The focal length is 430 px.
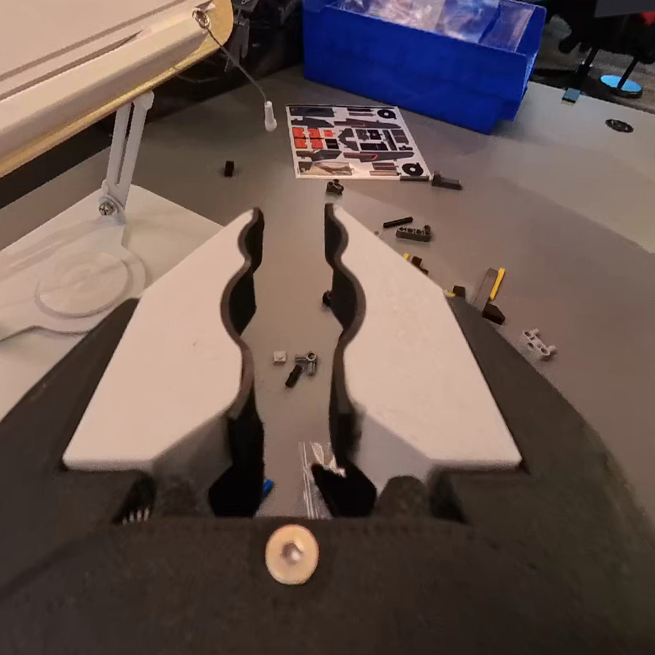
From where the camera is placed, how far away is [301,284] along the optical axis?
1.133 feet

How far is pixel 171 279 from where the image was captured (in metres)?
0.096

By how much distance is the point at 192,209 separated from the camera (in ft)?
1.244

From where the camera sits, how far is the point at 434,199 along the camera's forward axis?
0.434 m

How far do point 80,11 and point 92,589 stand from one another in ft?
0.769

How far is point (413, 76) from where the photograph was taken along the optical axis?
0.497m

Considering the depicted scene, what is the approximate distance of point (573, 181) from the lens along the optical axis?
48.6 cm

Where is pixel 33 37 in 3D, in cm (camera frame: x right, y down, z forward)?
(-12.7, -12.5, 15.7)

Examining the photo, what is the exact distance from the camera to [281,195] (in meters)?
0.406

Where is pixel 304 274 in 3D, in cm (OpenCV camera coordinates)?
(-2.0, -4.7, 35.3)

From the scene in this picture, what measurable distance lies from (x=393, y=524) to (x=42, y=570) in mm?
40

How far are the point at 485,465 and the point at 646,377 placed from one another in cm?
34.3

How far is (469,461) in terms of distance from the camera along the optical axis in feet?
0.226

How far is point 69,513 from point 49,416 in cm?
1.8

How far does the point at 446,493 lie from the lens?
0.067 metres

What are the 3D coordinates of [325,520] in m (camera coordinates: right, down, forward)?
(-0.001, 0.023, 0.057)
